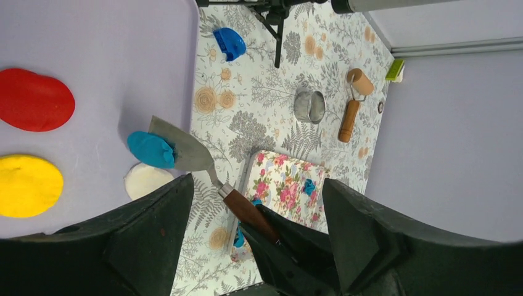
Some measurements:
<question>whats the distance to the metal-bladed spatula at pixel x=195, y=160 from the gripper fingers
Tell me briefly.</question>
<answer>183 mm away.</answer>
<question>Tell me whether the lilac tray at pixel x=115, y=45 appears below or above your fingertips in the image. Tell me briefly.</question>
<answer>In the image, the lilac tray at pixel x=115, y=45 is above the fingertips.</answer>
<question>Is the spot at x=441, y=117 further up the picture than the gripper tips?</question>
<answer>Yes.</answer>
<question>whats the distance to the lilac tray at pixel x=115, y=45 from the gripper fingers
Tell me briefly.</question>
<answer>258 mm away.</answer>
